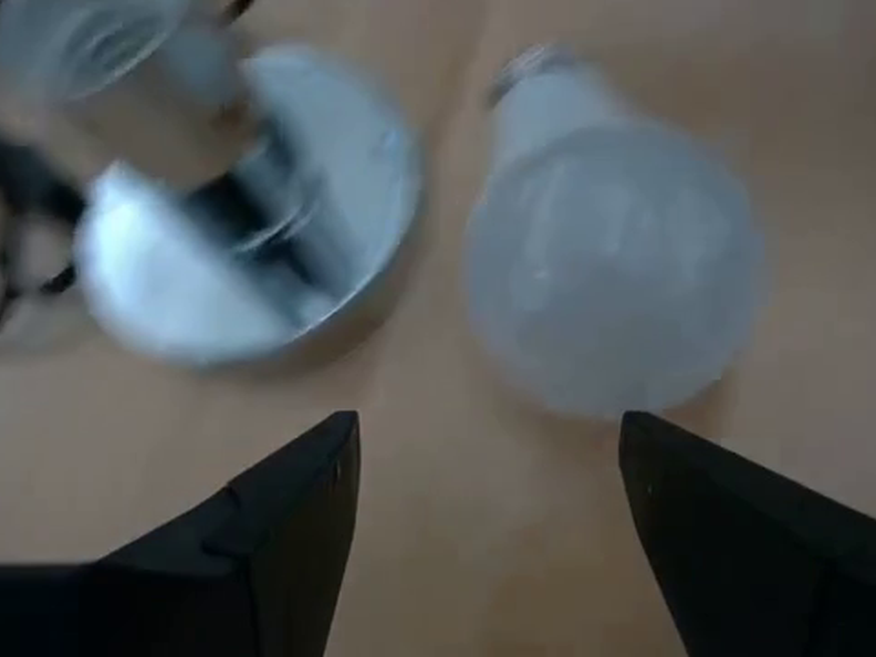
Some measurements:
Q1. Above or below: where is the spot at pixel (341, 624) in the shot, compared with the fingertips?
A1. below

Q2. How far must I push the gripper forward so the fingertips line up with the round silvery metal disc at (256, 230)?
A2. about 5.9 centimetres

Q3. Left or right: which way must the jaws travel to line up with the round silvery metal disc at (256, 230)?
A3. left

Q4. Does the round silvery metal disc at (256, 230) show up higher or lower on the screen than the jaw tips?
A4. higher

